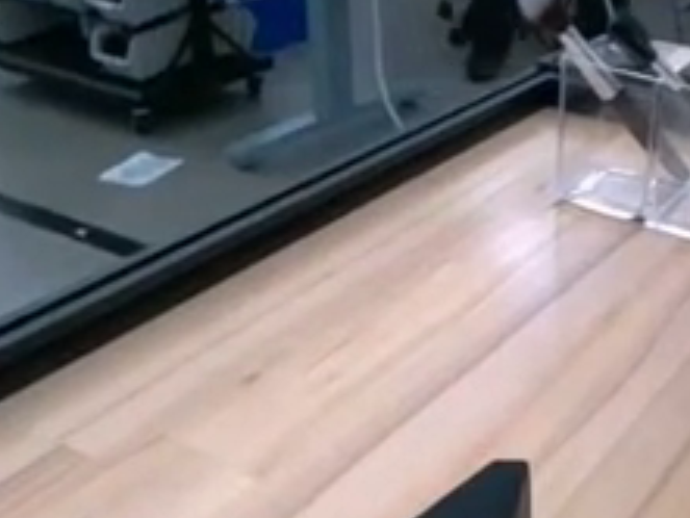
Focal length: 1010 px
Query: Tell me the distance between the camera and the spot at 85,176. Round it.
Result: Roughly 283 centimeters from the viewpoint.
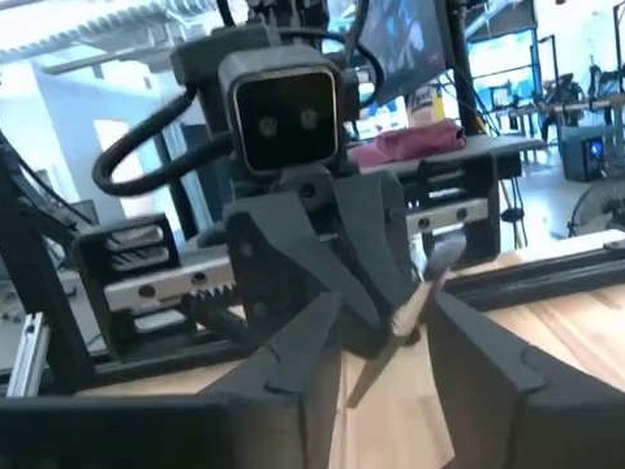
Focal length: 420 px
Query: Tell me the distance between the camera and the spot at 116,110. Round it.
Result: Roughly 494 centimeters from the viewpoint.
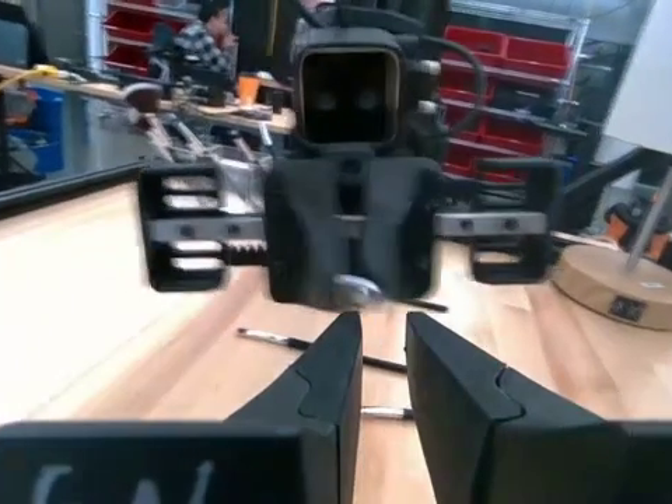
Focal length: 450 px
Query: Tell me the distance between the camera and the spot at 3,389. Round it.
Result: Roughly 25 centimeters from the viewpoint.
